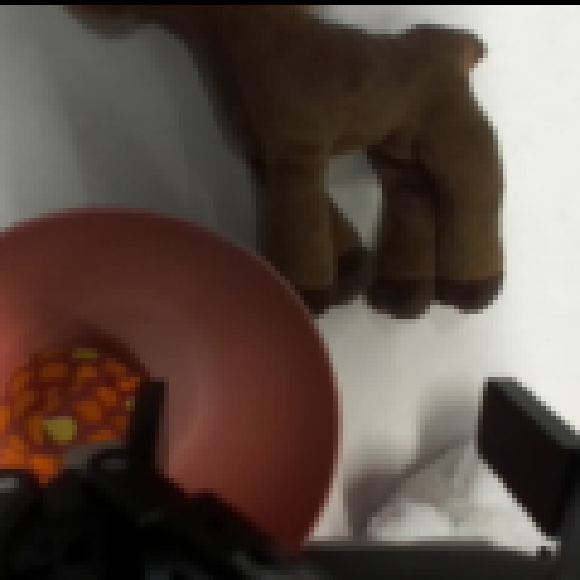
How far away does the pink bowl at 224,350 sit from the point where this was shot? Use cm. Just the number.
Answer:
27.6
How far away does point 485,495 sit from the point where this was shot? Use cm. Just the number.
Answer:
26.6
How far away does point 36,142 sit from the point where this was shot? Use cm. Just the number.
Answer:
25.4
